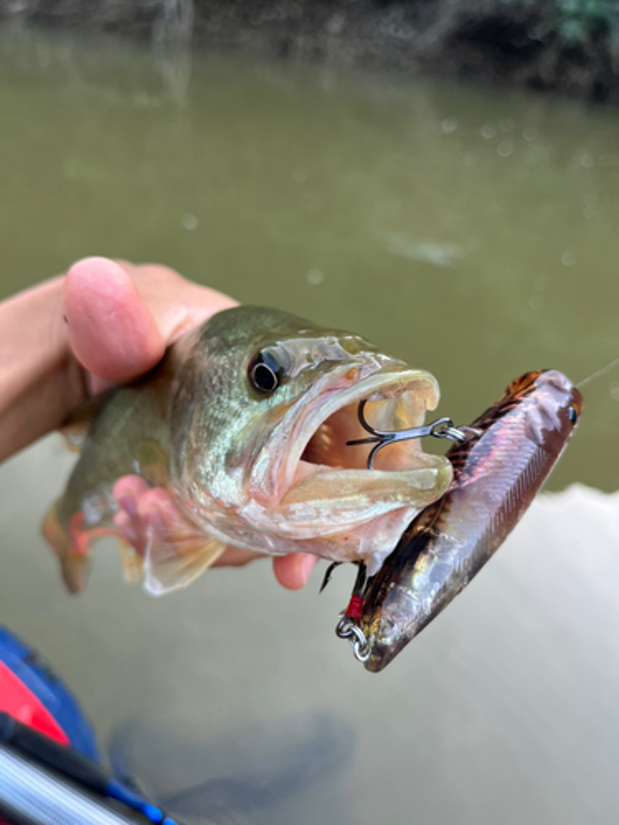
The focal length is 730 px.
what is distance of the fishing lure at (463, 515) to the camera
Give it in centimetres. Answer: 14.8 centimetres.
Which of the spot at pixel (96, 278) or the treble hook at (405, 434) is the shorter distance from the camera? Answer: The treble hook at (405, 434).
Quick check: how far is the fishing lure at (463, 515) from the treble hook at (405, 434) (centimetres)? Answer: 2.0 centimetres.
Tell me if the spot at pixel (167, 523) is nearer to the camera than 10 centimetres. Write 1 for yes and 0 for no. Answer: 0
